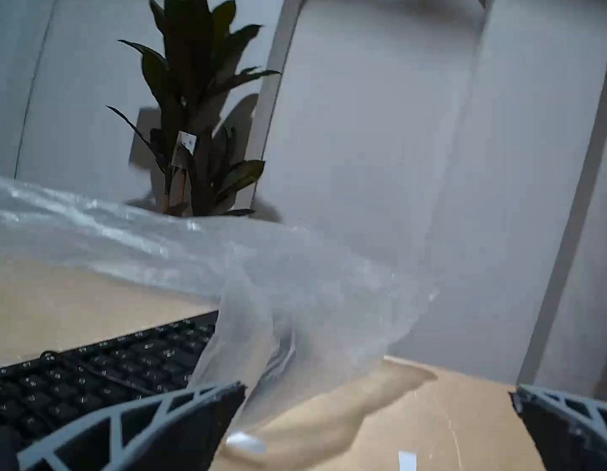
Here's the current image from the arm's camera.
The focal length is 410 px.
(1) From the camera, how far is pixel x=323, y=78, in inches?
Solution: 70.8 in
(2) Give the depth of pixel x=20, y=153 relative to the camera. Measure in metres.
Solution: 2.120 m
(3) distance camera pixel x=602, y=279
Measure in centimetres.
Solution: 158.0 cm
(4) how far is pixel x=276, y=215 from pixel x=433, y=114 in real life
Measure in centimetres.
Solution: 81.0 cm
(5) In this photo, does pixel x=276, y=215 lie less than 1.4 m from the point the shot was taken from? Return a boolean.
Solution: false
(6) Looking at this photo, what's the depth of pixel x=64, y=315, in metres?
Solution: 0.443 m
